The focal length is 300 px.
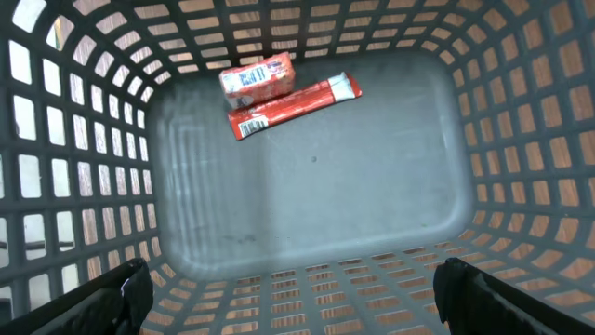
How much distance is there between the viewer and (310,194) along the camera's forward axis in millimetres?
348

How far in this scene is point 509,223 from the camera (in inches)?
11.62

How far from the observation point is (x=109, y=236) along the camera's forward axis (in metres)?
0.24

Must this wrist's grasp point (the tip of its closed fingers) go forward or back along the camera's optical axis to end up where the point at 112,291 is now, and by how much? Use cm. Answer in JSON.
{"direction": "back", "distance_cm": 1.9}

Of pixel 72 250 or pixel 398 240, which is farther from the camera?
pixel 398 240

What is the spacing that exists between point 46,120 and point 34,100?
1.4 centimetres

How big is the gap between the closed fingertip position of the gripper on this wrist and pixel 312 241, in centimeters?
25.3

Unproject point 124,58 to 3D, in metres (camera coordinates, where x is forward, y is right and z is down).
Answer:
(0.269, -0.157, -0.099)

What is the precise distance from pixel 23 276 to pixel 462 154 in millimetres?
400

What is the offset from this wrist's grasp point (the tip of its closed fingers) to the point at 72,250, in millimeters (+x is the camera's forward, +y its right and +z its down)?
(108, -153, 22)

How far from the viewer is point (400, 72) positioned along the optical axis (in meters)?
0.37

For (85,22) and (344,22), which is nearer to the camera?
(85,22)

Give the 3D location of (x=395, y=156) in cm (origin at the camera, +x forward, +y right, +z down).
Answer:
(35.7, 11.5, -1.4)

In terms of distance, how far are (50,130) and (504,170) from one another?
1.266 feet

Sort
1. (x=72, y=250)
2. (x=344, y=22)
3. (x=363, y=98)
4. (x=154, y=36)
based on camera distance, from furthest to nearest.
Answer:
(x=363, y=98) > (x=344, y=22) > (x=154, y=36) > (x=72, y=250)

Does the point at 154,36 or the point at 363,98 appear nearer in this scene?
the point at 154,36

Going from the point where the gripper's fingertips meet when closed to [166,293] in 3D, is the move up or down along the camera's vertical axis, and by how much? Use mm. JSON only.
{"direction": "down", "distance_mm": 85}

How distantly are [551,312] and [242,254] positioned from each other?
0.30 meters

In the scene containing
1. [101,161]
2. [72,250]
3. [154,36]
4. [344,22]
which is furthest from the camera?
[344,22]

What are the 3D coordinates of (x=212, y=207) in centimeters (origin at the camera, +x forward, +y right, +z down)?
(33.9, -9.6, 4.3)

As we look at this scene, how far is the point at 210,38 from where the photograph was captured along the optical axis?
0.29m

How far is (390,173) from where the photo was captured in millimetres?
354

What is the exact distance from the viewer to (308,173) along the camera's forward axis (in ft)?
1.15

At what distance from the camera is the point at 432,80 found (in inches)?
14.47

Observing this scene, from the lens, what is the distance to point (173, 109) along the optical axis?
346mm

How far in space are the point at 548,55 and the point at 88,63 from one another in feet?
1.21

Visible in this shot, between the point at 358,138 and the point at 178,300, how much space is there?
0.25m
